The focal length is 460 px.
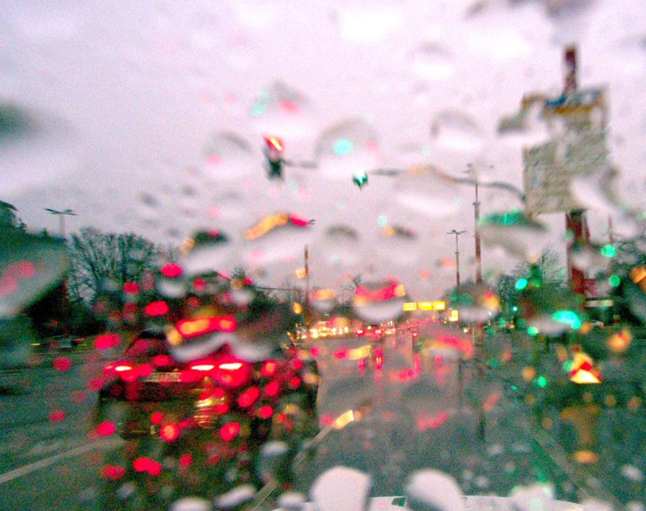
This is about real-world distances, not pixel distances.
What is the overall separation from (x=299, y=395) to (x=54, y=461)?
3.85m

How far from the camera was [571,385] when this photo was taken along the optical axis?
8284 mm

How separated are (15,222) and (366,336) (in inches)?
2412

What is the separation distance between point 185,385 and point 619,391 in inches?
304

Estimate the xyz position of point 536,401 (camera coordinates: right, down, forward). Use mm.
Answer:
(4337, 2905, 8502)

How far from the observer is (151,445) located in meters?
4.63

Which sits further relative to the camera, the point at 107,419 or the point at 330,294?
the point at 330,294

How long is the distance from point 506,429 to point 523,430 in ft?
1.26

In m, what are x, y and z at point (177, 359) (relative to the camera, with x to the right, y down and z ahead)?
(-1.48, 1.12, 5.29)

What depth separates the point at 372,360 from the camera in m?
31.2

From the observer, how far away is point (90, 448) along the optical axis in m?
5.21

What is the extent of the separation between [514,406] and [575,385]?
4.25 ft

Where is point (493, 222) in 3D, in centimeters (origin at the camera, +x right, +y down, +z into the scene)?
(427, -85, 1118)

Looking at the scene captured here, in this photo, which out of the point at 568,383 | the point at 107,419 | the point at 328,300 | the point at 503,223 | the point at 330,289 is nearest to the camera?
the point at 107,419

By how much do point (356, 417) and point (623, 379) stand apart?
17.4 ft

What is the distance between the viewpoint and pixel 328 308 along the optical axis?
46.2m

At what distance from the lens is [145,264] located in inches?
214

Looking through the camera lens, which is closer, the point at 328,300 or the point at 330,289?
the point at 330,289

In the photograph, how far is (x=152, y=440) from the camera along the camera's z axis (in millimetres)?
5013

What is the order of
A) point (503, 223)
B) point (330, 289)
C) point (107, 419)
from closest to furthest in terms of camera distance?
point (107, 419) < point (503, 223) < point (330, 289)

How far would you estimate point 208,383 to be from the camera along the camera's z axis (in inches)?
207

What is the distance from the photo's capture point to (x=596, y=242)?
10.1 m
